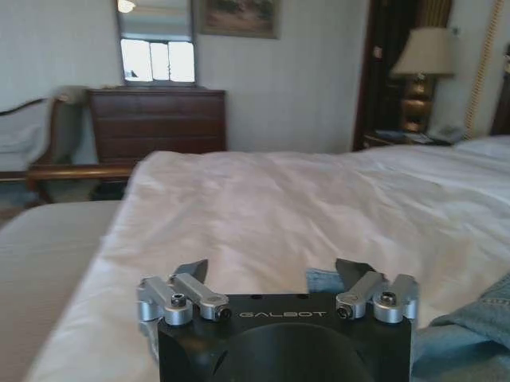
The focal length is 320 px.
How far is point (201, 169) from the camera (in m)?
1.175
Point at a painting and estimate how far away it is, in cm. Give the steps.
Position in the image: (229, 17)
Opposite edges: (202, 19), (278, 19)
Apparent size = 278 - 202 = 76 px
Real size: about 75.7 cm
Depth = focal length * real size / apparent size = 320 * 75.7 / 76 = 318.7 cm
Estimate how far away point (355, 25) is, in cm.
332.2
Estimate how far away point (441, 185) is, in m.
1.085
